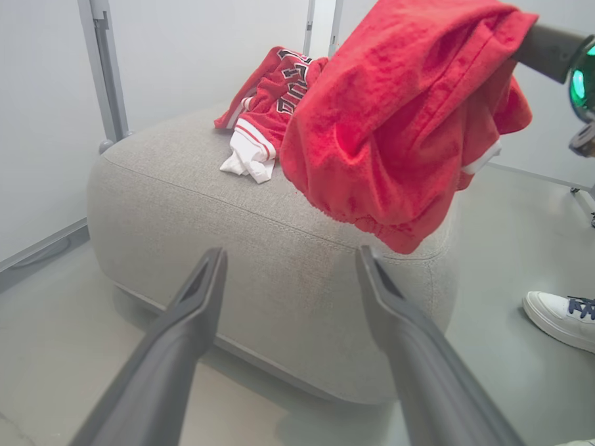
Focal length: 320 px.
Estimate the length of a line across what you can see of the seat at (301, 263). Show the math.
Real size ≈ 50.8 cm
Endpoints: (87, 186), (451, 317)
Size in the image = √((451 − 87)² + (317 − 186)²) = 387 px
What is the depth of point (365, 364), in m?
0.35
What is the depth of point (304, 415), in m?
0.47
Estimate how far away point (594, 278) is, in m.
0.79
